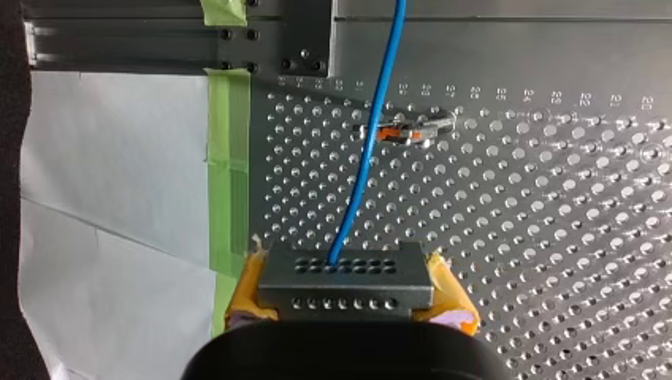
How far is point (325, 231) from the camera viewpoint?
0.466 meters

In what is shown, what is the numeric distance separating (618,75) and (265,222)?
333 millimetres

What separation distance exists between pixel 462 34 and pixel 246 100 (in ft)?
0.698

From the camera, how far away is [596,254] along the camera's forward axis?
37.5 cm

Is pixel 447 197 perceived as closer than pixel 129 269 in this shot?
Yes

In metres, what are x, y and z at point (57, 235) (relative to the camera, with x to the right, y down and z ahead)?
(-0.375, 0.043, 0.642)

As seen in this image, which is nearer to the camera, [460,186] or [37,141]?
[460,186]

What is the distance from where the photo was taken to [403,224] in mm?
432

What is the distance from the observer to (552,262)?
1.275 ft

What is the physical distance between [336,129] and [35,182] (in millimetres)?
453

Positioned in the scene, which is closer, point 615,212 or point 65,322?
point 615,212

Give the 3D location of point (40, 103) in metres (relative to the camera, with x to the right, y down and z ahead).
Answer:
(-0.375, -0.126, 0.604)

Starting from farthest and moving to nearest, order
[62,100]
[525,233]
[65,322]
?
[65,322] → [62,100] → [525,233]

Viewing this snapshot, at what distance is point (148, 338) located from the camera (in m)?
0.609

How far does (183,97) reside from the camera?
1.654ft

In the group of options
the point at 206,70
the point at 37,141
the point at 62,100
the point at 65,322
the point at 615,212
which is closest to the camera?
the point at 615,212

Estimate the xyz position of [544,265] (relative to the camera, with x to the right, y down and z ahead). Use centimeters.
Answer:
(17.0, 5.1, 39.5)

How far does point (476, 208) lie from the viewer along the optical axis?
40.5cm

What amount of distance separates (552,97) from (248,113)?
276 millimetres

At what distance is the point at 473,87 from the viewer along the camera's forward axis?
387mm

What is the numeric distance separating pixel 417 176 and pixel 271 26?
19.5 cm

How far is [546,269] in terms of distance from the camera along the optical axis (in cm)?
39.2

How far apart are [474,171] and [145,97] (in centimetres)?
36.1
